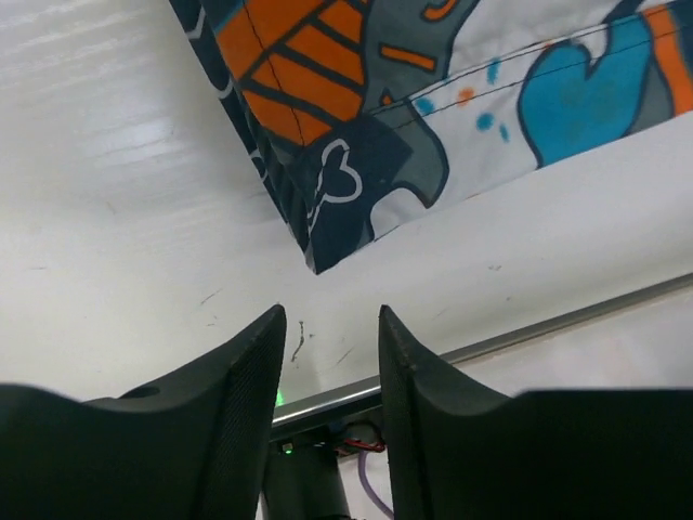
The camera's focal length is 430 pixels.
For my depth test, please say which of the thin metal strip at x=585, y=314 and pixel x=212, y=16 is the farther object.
The thin metal strip at x=585, y=314.
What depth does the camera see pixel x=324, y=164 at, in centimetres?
Around 15.2 centimetres.
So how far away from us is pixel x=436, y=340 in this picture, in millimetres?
Around 294 millimetres.
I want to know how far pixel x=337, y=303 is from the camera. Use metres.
Around 0.236 metres.
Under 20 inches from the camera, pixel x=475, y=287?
Yes.
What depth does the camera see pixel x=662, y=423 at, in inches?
Around 1.2 inches.
